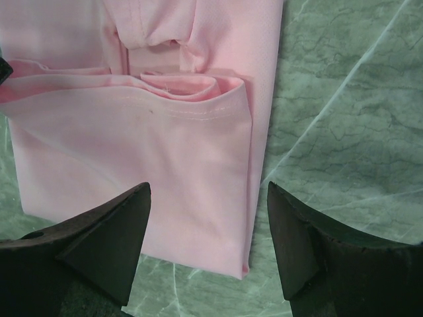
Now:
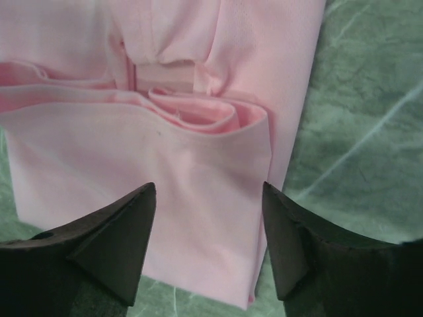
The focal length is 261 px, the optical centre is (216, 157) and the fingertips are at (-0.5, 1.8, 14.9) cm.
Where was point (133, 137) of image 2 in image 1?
[127, 117]
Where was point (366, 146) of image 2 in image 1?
[334, 107]
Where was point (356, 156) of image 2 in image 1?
[326, 117]
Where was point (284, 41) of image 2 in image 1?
[254, 18]
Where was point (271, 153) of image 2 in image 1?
[251, 119]
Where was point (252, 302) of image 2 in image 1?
[247, 272]
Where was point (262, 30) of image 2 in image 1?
[235, 10]
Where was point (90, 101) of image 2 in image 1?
[88, 86]
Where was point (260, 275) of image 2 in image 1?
[253, 244]
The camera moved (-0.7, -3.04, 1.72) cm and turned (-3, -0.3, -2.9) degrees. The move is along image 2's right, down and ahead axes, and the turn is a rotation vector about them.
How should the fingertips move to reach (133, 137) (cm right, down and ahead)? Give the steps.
In image 1: (127, 117)
Lens distortion: small
With the camera's turn undone = (127, 117) rotated by (3, 0.3, 2.9) degrees = (130, 99)
Shift in y = 99 - 137 = -38 px
Pixels from centre = 99 - 157 = -58 px
Depth = (focal length × move down - pixels from centre × move ahead) / shift = (261 × (-3.04) - (-58) × 1.72) / (-38) = (-793.44 - (-99.76)) / (-38) = -693.68 / (-38) = 18.3 cm
Right of the camera = (x - centre x) × depth / focal length = (133 - 216) × 18.3 / 261 = -5.8 cm
Down from the camera = (y - centre y) × depth / focal length = (137 - 157) × 18.3 / 261 = -1.4 cm
From the fingertips = (right, down, depth) - fingertips = (-5.8, -1.4, 18.3) - (-0.5, 1.8, 14.9) = (-5.3, -3.2, 3.4) cm
Between the fingers? no
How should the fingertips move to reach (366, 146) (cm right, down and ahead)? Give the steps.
In image 1: (334, 107)
Lens distortion: small
With the camera's turn undone = (334, 107) rotated by (3, 0.3, 2.9) degrees = (340, 99)
Shift in y = 99 - 146 = -47 px
Pixels from centre = 99 - 157 = -58 px
Depth = (focal length × move down - pixels from centre × move ahead) / shift = (261 × (-3.04) - (-58) × 1.72) / (-47) = (-793.44 - (-99.76)) / (-47) = -693.68 / (-47) = 14.8 cm
Right of the camera = (x - centre x) × depth / focal length = (366 - 216) × 14.8 / 261 = 8.5 cm
Down from the camera = (y - centre y) × depth / focal length = (146 - 157) × 14.8 / 261 = -0.6 cm
From the fingertips = (right, down, depth) - fingertips = (8.5, -0.6, 14.8) - (-0.5, 1.8, 14.9) = (9.0, -2.4, -0.1) cm
Between the fingers? no
